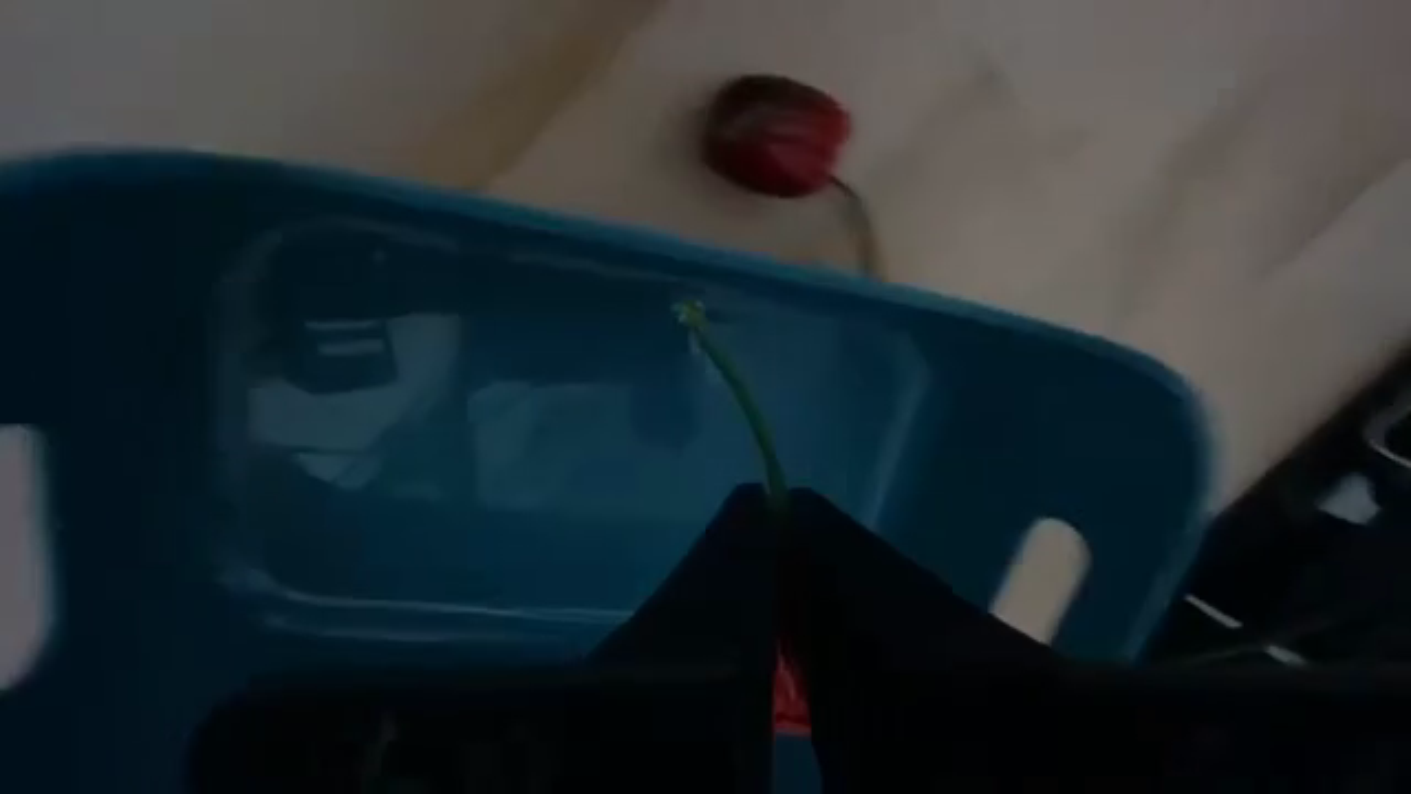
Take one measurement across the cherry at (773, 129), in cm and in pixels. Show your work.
True span ≈ 1.8 cm
Edge pixels: (752, 189), (792, 80)
Span in pixels = √((792 - 752)² + (189 - 80)²) = 116 px
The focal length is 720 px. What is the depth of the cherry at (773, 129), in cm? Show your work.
Distance = focal length × true span / span in pixels = 720 × 1.8 / 116 = 11.2 cm
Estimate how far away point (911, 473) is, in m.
0.15
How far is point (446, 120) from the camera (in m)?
0.11
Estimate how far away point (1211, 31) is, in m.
0.14
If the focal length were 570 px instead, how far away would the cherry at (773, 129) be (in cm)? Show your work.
Distance = focal length × true span / span in pixels = 570 × 1.8 / 116 = 8.8 cm
